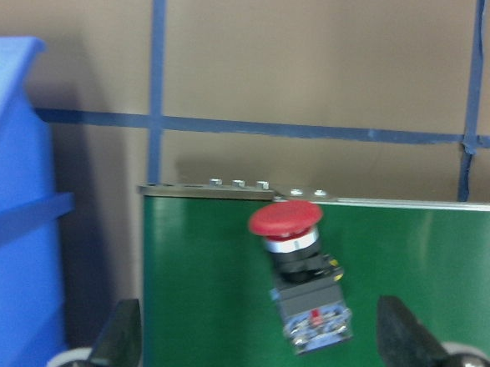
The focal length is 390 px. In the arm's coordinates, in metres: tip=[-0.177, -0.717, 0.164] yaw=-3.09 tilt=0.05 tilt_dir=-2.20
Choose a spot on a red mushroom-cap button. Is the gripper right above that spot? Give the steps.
Red mushroom-cap button: pixel (290, 217)
Where the gripper would land: (239, 246)
Offset right in the image ~ 0.029 m
Offset up in the image ~ 0.024 m
Image right, in the arm's axes = (cos(yaw), sin(yaw)) = (cos(-3.09), sin(-3.09)) = (-0.999, -0.052)
Image up, in the arm's axes = (-sin(yaw), cos(yaw)) = (0.052, -0.999)
Move = offset right * image right + offset up * image up = 0.029 * (-0.999, -0.052) + 0.024 * (0.052, -0.999) = (-0.028, -0.025) m
Target = tip + move = (-0.177, -0.717) + (-0.028, -0.025) = (-0.205, -0.742) m
Length of the move = sqrt((-0.028)**2 + (-0.025)**2) = 0.038 m
Lined up (within 0.02 m)? 0.038 >= 0.02, so no
